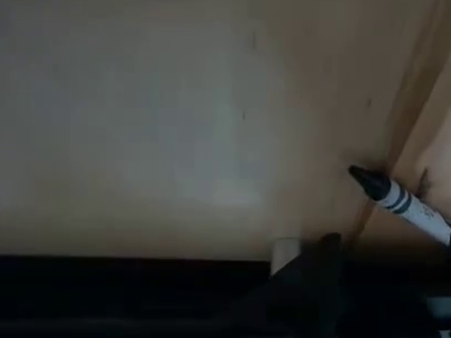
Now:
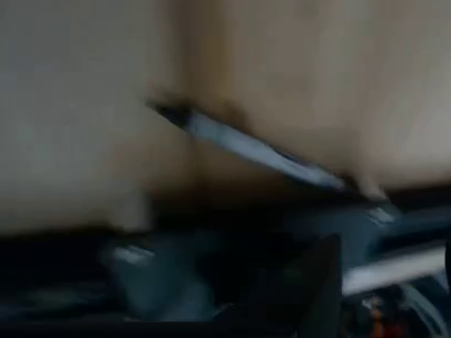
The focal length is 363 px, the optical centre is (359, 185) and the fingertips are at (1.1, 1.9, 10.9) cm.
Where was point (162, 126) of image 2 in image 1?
[347, 185]
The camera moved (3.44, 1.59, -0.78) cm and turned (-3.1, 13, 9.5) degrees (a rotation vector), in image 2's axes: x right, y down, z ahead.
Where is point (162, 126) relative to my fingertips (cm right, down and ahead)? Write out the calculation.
Same point in image 1: (347, 185)
Lens distortion: small
Without the rotation = (347, 185) rotated by (3.1, -13, -9.5) degrees = (261, 174)
Shift in x = 261 − 162 = 99 px
Pixels from centre = 261 − 359 = -98 px
Depth = (focal length × move right − pixels from centre × move ahead) ÷ shift = (363 × 3.44 − (-98) × (-0.78)) ÷ 99 = (1248.72 − 76.44) ÷ 99 = 1172.28 ÷ 99 = 11.8 cm
Right of the camera = (x − centre x) × depth ÷ focal length = (162 − 359) × 11.8 ÷ 363 = -6.4 cm
Down from the camera = (y − centre y) × depth ÷ focal length = (126 − 185) × 11.8 ÷ 363 = -1.9 cm
Offset = (right, down, depth) − fingertips = (-6.4, -1.9, 11.8) − (1.1, 1.9, 10.9) = (-7.5, -3.8, 0.9) cm
Would closing now pinch that exact spot? no
